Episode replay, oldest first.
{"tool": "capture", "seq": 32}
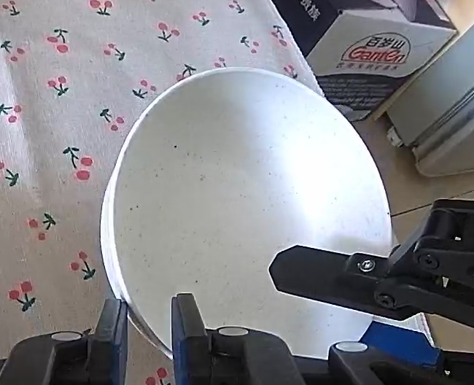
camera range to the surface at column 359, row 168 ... 0.210 m.
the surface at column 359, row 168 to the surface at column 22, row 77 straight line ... 0.168 m.
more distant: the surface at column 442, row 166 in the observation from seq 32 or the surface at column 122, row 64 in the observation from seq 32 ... The surface at column 442, row 166 in the observation from seq 32.
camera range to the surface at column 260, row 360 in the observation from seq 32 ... 0.094 m.
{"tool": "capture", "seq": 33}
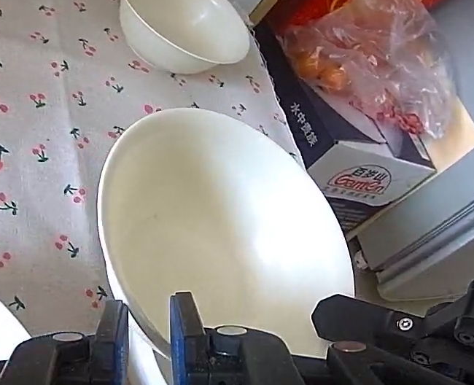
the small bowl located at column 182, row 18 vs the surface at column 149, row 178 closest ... The surface at column 149, row 178.
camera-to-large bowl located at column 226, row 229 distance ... 0.223 m.
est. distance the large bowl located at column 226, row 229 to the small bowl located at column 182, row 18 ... 0.261 m.
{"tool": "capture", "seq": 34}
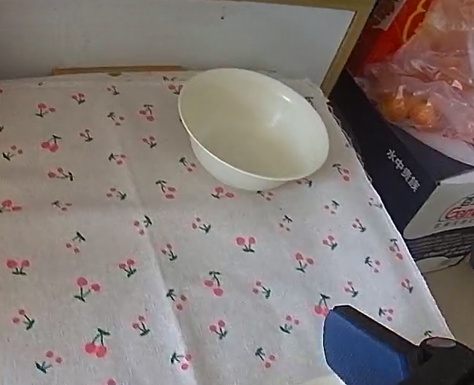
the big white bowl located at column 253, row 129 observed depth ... 0.434 m.
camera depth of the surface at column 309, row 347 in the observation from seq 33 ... 0.197 m.
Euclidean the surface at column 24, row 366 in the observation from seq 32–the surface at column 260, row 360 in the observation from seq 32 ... 0.041 m.
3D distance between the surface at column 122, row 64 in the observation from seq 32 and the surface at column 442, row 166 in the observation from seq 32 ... 0.685 m.
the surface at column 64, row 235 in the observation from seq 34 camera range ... 0.325 m.
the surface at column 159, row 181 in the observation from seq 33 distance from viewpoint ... 0.202 m.
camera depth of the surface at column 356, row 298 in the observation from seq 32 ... 0.167 m.
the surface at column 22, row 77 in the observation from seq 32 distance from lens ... 0.253 m.
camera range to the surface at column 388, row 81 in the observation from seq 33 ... 0.694 m.
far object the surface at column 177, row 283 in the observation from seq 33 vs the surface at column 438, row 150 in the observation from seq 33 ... The surface at column 438, row 150 in the observation from seq 33.
